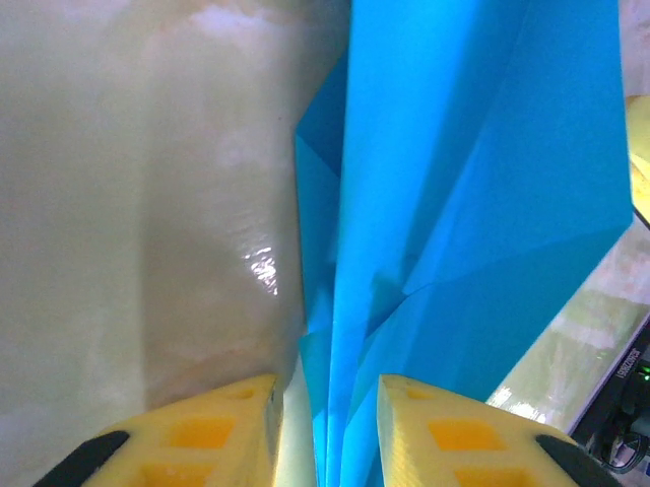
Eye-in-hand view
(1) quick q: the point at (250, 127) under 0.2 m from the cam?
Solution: Yes.
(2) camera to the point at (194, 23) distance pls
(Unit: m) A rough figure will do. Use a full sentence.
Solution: The range from the camera to the point at (194, 23) is 0.06 m.
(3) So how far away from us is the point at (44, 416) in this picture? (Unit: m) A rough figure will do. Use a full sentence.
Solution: The camera sees the point at (44, 416) at a depth of 0.06 m.
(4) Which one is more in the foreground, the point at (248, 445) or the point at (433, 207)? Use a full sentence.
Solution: Comparing the point at (248, 445) and the point at (433, 207), the smaller distance from the camera belongs to the point at (248, 445).
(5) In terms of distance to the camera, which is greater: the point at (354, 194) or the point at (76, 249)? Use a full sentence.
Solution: Out of the point at (354, 194) and the point at (76, 249), the one further from the camera is the point at (354, 194).
